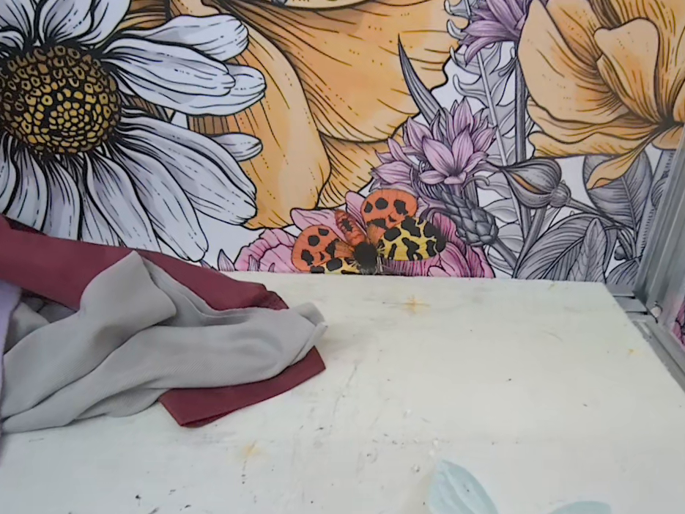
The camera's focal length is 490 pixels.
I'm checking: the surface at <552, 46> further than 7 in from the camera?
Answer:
yes
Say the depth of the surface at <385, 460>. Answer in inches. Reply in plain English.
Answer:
The camera sees the surface at <385, 460> at a depth of 11.2 in.
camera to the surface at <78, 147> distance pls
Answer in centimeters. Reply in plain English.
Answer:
The surface at <78, 147> is at a depth of 49.6 cm.
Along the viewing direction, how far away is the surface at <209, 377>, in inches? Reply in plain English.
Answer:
In this image, the depth of the surface at <209, 377> is roughly 13.2 in.
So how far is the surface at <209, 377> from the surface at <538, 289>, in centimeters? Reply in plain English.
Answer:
The distance separating the surface at <209, 377> and the surface at <538, 289> is roughly 30.7 cm.
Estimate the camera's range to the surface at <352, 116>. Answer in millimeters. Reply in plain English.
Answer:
The surface at <352, 116> lies at roughly 463 mm from the camera.
